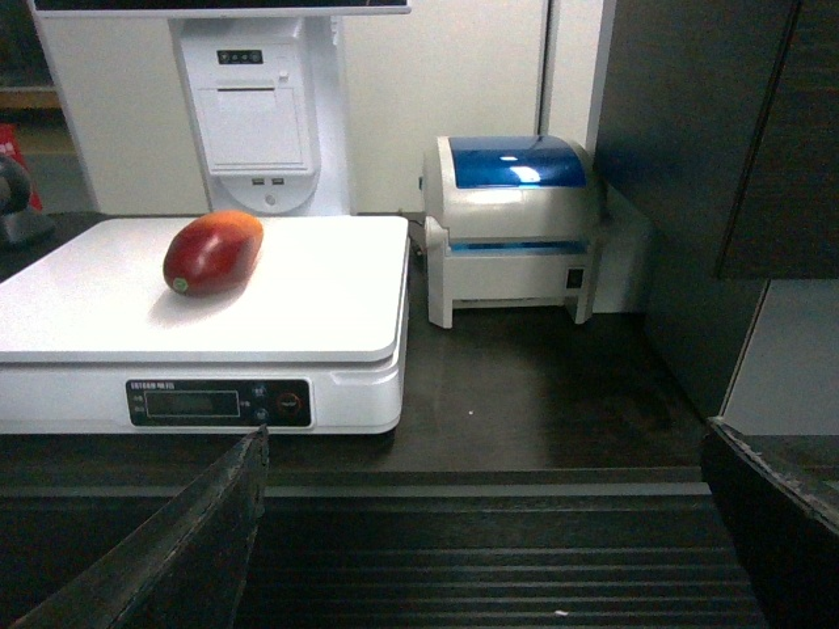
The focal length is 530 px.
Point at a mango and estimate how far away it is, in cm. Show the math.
Location: (213, 254)
Edge pixels: (167, 253), (258, 253)
Size in pixels = 258 - 167 = 91 px
Real size: about 6.9 cm
Distance from the camera = focal length * real size / size in pixels = 530 * 6.9 / 91 = 40.2 cm
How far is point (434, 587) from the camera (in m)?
0.426
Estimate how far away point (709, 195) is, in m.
0.294
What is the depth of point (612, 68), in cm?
47.1
